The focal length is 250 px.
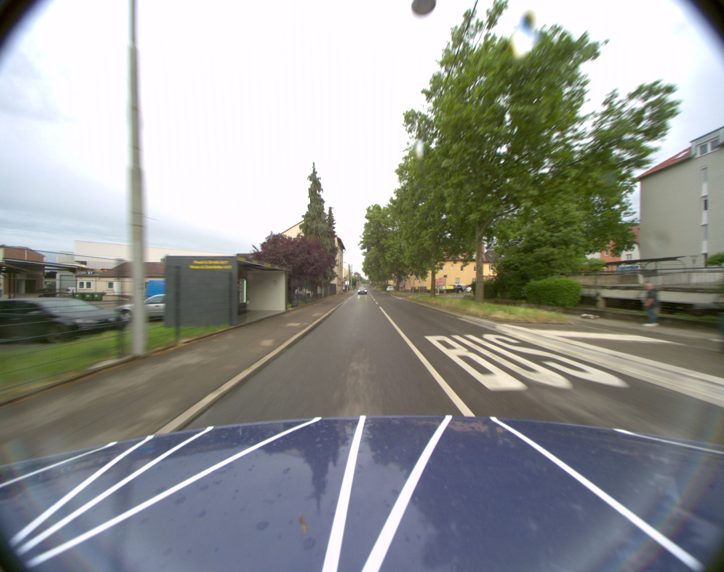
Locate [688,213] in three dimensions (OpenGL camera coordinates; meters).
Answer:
(31.70, 7.33, -24.82)

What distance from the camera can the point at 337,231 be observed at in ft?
130

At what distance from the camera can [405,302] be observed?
2425cm

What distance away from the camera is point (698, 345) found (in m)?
7.05

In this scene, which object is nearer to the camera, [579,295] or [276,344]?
[276,344]

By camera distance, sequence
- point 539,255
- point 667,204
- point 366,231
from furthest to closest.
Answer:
point 366,231
point 667,204
point 539,255

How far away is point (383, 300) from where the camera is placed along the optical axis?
2780cm

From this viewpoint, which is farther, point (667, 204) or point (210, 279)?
point (667, 204)

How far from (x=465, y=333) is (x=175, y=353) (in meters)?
8.23

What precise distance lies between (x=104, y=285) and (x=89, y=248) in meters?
30.3

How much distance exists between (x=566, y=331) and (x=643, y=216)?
111 feet

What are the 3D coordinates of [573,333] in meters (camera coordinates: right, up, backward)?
(6.60, -1.41, -7.98)

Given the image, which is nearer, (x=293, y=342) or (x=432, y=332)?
(x=293, y=342)

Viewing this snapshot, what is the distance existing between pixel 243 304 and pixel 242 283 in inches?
47.7

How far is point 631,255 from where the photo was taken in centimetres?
4981

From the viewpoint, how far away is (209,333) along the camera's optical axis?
799 centimetres

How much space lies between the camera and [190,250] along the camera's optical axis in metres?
75.3

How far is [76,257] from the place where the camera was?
67.7 meters

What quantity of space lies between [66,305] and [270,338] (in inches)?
181

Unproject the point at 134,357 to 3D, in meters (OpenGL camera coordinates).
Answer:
(-4.36, -1.31, -4.83)

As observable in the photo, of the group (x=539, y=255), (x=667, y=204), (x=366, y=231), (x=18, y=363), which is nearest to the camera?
(x=18, y=363)

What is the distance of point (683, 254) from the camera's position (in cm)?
2512

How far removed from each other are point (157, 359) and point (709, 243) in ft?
133
